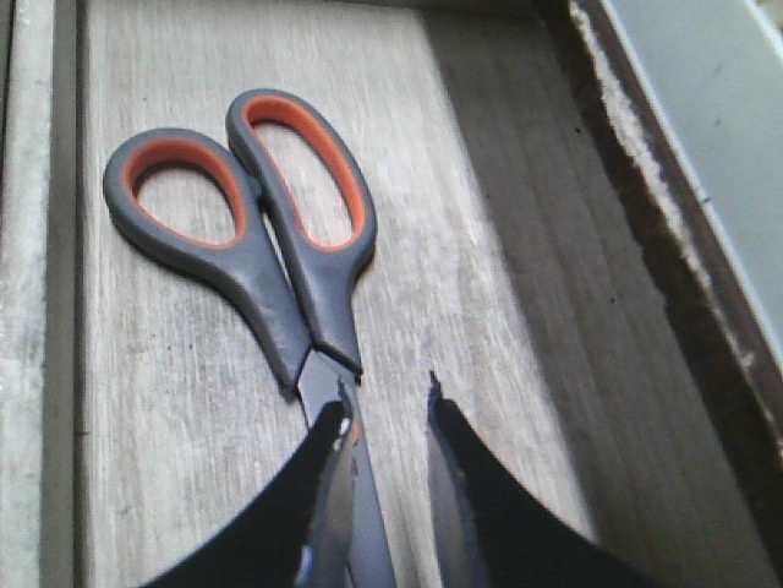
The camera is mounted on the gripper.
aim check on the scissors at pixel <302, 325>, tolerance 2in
yes

